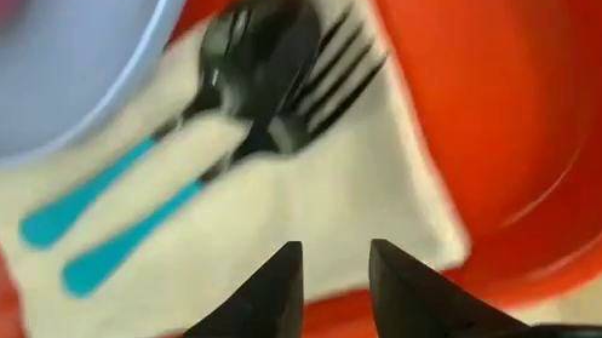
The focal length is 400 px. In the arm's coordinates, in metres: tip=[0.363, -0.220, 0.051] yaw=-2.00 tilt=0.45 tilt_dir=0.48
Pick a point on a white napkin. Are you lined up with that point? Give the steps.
White napkin: at (355, 193)
Where the gripper would land: (367, 225)
Offset right in the image ≈ -0.005 m
Offset up in the image ≈ 0.013 m
Image right, in the arm's axes = (cos(yaw), sin(yaw)) = (cos(-2.00), sin(-2.00)) = (-0.416, -0.909)
Image up, in the arm's axes = (-sin(yaw), cos(yaw)) = (0.909, -0.416)
Move = offset right × image right + offset up × image up = -0.005 × (-0.416, -0.909) + 0.013 × (0.909, -0.416) = (0.014, -0.001) m
New position = tip + move = (0.363, -0.220) + (0.014, -0.001) = (0.377, -0.221) m
Distance to move = √(0.014² + (-0.001)²) = 0.014 m
Lined up (within 0.02 m)? 0.014 < 0.02, so yes
